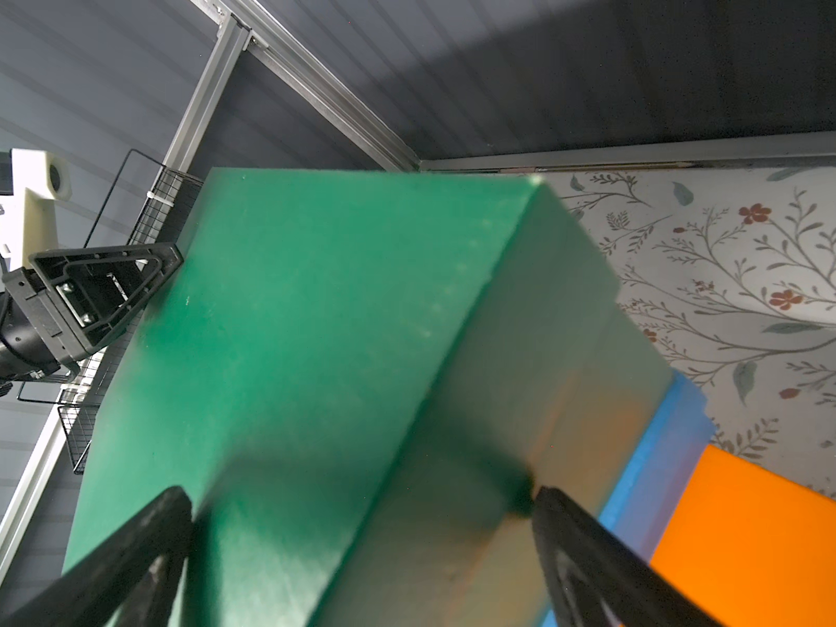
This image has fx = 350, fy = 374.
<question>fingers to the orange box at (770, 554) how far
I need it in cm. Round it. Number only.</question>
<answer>22</answer>
